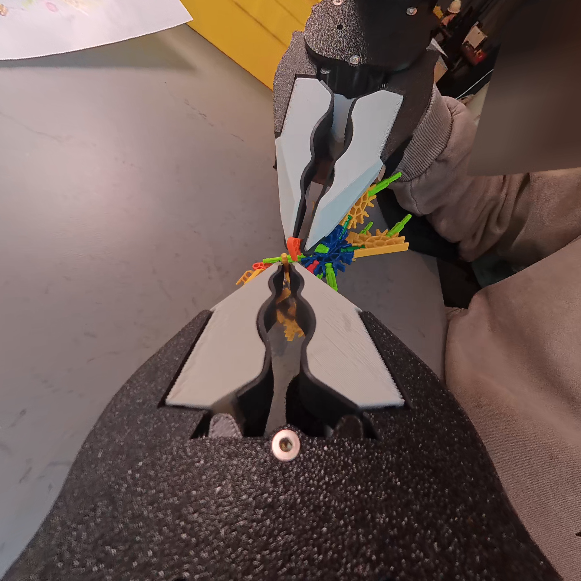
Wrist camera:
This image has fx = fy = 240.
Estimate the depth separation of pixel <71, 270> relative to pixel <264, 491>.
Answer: ~91 millimetres
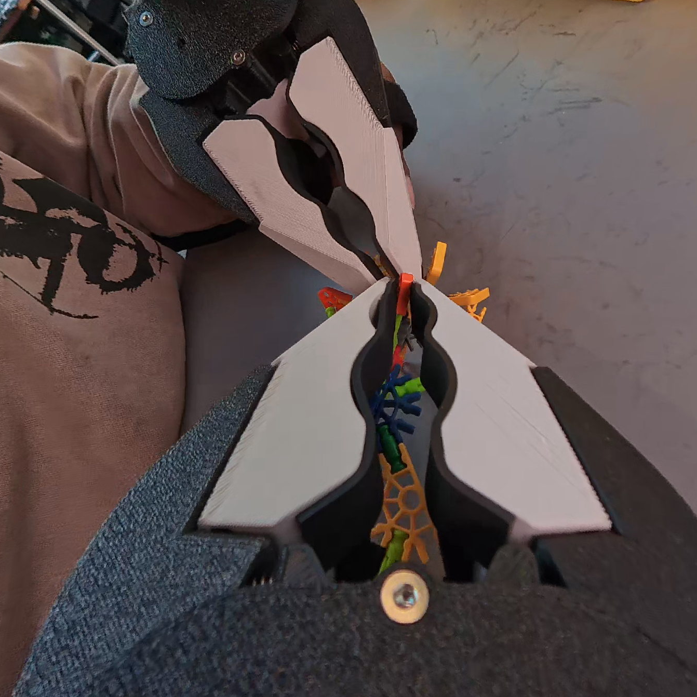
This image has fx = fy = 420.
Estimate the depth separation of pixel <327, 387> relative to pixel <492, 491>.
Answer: ~25 millimetres
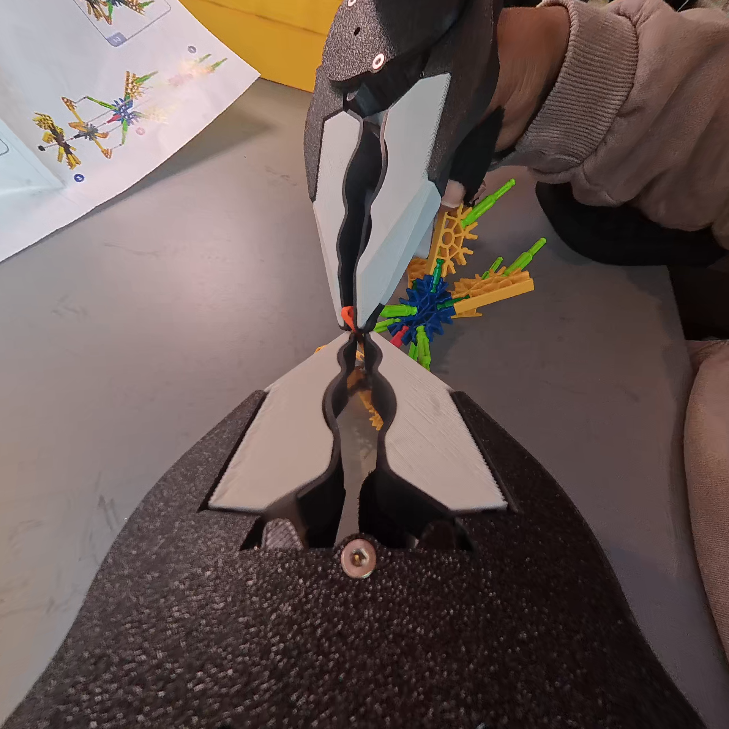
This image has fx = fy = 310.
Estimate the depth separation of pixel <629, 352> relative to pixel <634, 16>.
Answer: ~65 millimetres
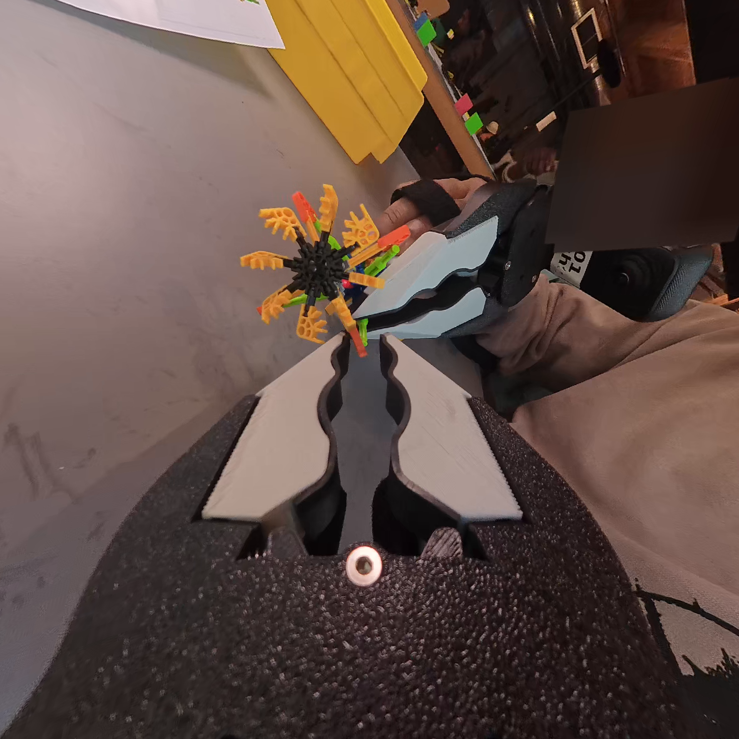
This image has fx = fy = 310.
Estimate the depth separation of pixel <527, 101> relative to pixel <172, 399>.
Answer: ~4198 millimetres
